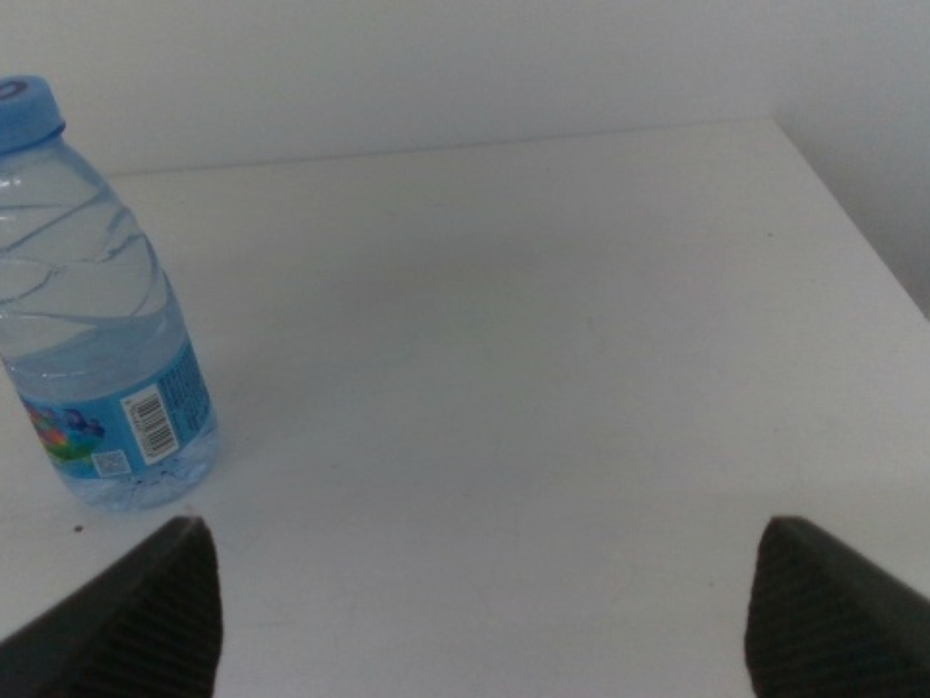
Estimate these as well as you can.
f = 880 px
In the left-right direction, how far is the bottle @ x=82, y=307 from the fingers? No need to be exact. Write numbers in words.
left by thirteen centimetres
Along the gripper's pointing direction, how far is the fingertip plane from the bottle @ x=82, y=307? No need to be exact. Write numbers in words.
nineteen centimetres
